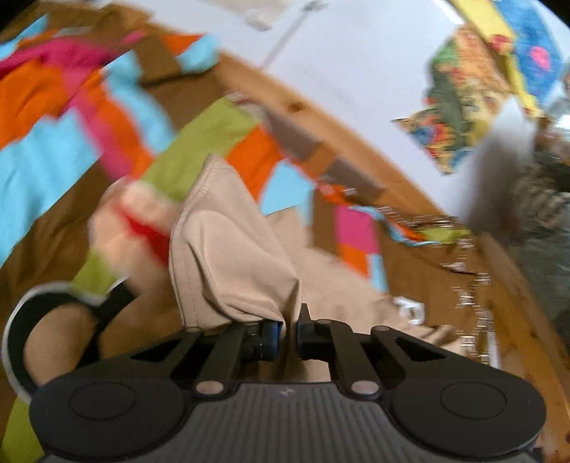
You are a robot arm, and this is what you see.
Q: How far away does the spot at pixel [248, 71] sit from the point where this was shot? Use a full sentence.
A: From where the picture was taken, the spot at pixel [248, 71] is about 408 mm away.
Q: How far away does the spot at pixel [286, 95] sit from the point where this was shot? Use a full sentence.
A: From where the picture was taken, the spot at pixel [286, 95] is about 440 mm away.
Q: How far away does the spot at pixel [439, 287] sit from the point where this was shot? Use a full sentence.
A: From where the picture was taken, the spot at pixel [439, 287] is about 482 mm away.
